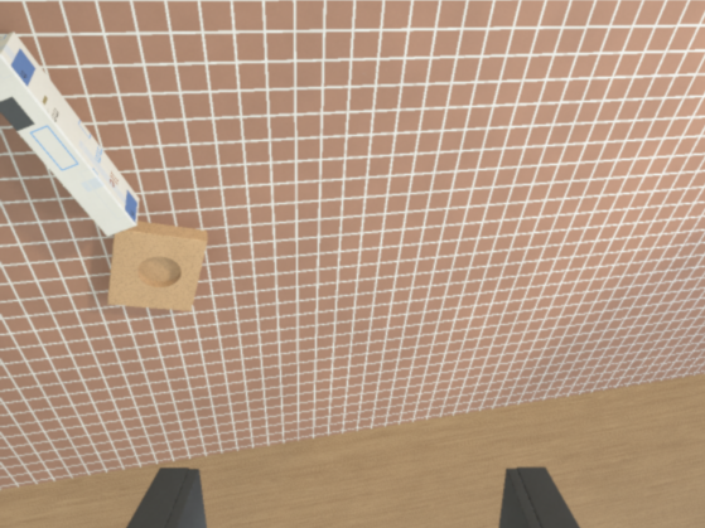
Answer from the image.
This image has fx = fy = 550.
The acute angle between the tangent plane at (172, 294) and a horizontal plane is 0°.
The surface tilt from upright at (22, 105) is 90°.
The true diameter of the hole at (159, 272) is 2.7 cm.
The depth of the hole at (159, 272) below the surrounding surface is 0.6 cm.
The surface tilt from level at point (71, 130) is 89°.
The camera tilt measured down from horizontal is 46°.
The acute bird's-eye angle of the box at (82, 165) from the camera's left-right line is 73°.
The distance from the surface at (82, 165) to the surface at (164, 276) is 10.6 cm.
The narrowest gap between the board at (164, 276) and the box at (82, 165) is 0.7 cm.
